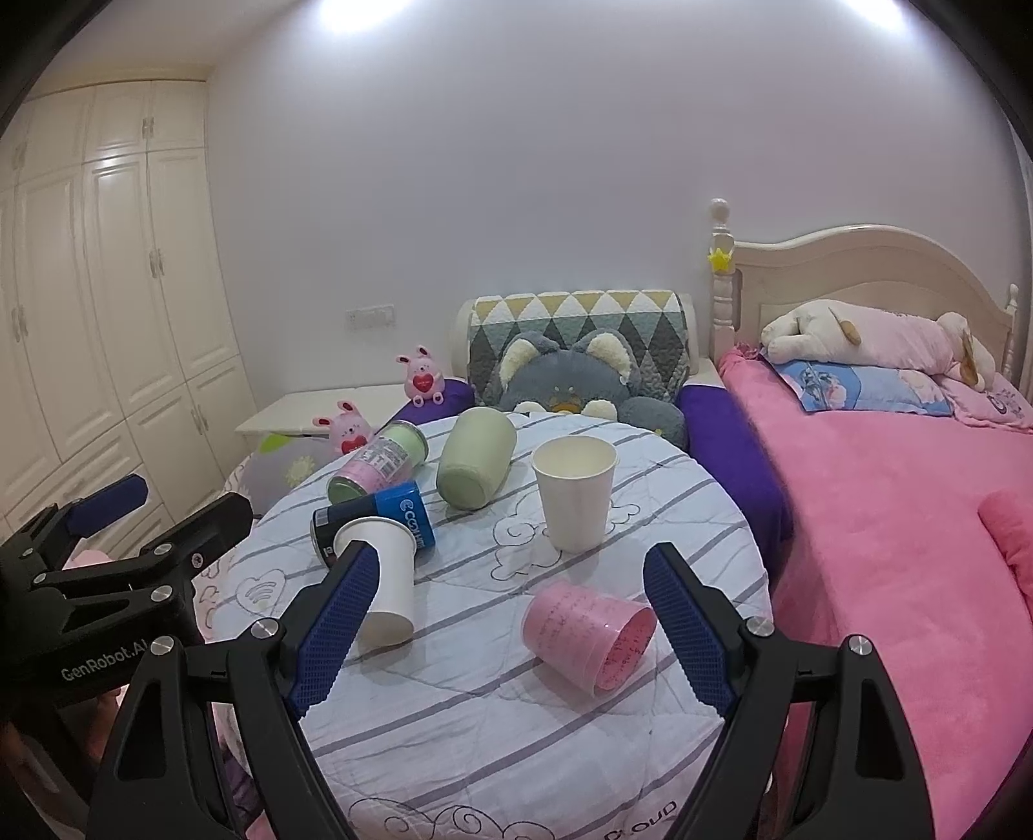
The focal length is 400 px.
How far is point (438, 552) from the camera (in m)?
0.357
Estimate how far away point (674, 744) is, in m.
0.169
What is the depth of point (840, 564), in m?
0.401
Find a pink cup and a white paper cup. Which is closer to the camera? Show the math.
Pink cup: at (593, 637), depth ≈ 20.0 cm
White paper cup: at (568, 514), depth ≈ 31.0 cm
Comparison: 20.0 < 31.0
Answer: pink cup
